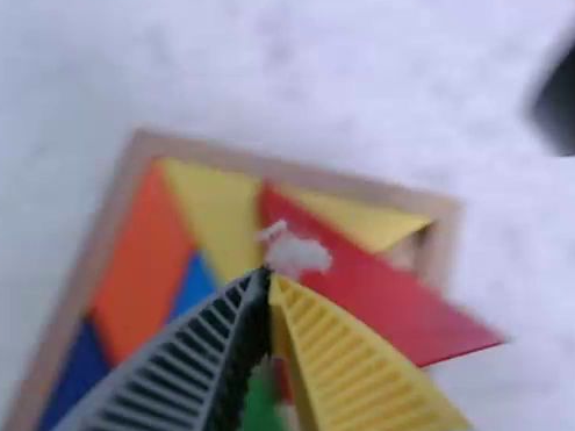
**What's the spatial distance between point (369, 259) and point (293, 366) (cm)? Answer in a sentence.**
The estimated distance from point (293, 366) to point (369, 259) is 7.2 cm.

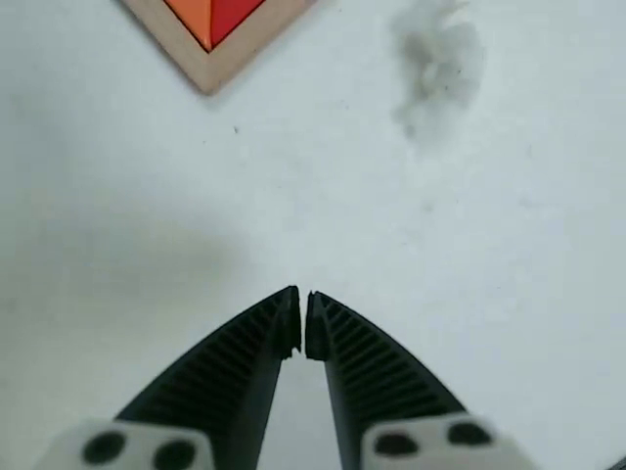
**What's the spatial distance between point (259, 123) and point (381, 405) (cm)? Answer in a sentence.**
The estimated distance from point (381, 405) to point (259, 123) is 10.5 cm.

